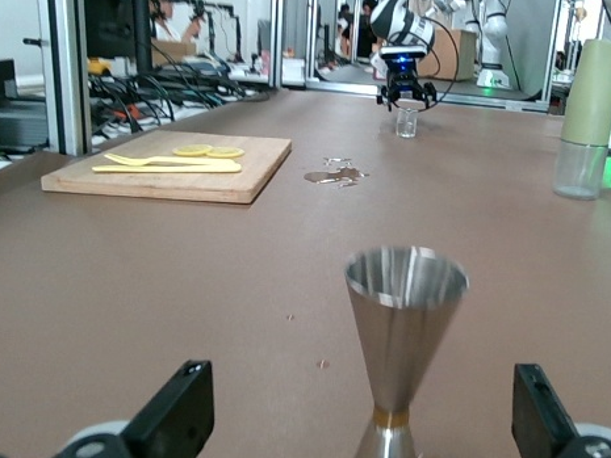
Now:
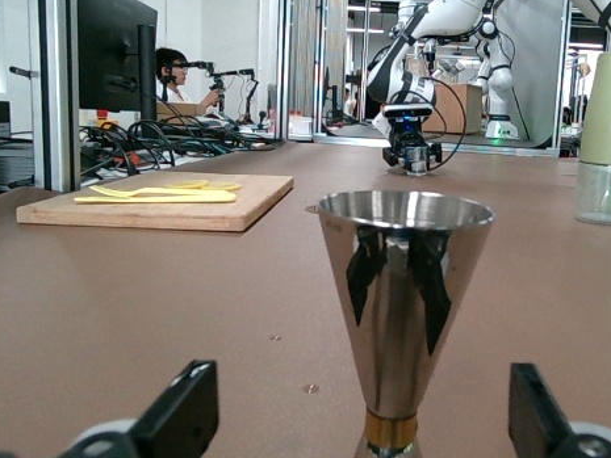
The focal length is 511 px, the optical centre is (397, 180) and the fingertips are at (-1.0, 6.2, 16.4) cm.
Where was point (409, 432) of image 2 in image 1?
[404, 418]
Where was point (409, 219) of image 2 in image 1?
[407, 290]
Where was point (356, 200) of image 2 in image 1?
[370, 265]
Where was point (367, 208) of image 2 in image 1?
[378, 274]
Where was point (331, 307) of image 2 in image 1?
[336, 287]
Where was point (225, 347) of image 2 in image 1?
[242, 325]
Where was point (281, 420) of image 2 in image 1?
[301, 391]
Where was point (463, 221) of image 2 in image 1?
[445, 291]
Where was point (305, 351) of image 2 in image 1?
[316, 329]
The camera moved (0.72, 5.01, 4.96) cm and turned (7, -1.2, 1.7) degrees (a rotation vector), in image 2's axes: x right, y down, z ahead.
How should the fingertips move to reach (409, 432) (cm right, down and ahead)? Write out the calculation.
Match in image 1: (404, 418)
Lens distortion: small
Without the rotation = (404, 418) rotated by (-7, 1.2, -1.7) degrees = (424, 499)
Disparity in y = 499 − 432 = 67 px
Pixels from centre = 499 − 180 = 319 px
Depth = (focal length × move down − pixels from centre × move ahead) / disparity = (511 × 5.01 − 319 × 4.96) / 67 = (2560.11 − 1582.24) / 67 = 977.87 / 67 = 14.6 cm
Right of the camera = (x − centre x) × depth / focal length = (409 − 397) × 14.6 / 511 = 0.3 cm
Down from the camera = (y − centre y) × depth / focal length = (432 − 180) × 14.6 / 511 = 7.2 cm
Offset = (right, down, depth) − fingertips = (0.3, 7.2, 14.6) − (-1.0, 6.2, 16.4) = (1.3, 1.0, -1.8) cm
Between the fingers? yes
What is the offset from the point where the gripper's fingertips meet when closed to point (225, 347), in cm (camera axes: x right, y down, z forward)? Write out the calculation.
Match in image 1: (242, 325)
Lens distortion: small
Without the rotation = (242, 325) rotated by (-7, 1.2, -1.7) degrees = (253, 399)
Disparity in y = 399 − 347 = 52 px
Pixels from centre = 399 − 180 = 219 px
Depth = (focal length × move down − pixels from centre × move ahead) / disparity = (511 × 5.01 − 219 × 4.96) / 52 = (2560.11 − 1086.24) / 52 = 1473.87 / 52 = 28.3 cm
Right of the camera = (x − centre x) × depth / focal length = (225 − 397) × 28.3 / 511 = -9.5 cm
Down from the camera = (y − centre y) × depth / focal length = (347 − 180) × 28.3 / 511 = 9.2 cm
Offset = (right, down, depth) − fingertips = (-9.5, 9.2, 28.3) − (-1.0, 6.2, 16.4) = (-8.5, 3.0, 11.9) cm
Between the fingers? no
